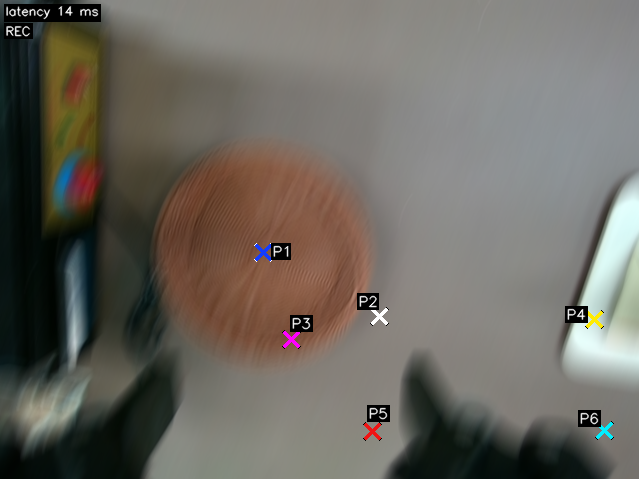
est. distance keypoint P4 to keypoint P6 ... 18.6cm
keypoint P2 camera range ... 57.5cm
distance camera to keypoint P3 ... 55.5cm
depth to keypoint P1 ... 55.2cm
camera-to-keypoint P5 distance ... 62.5cm
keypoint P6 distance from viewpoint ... 58.1cm
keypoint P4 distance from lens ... 53.7cm
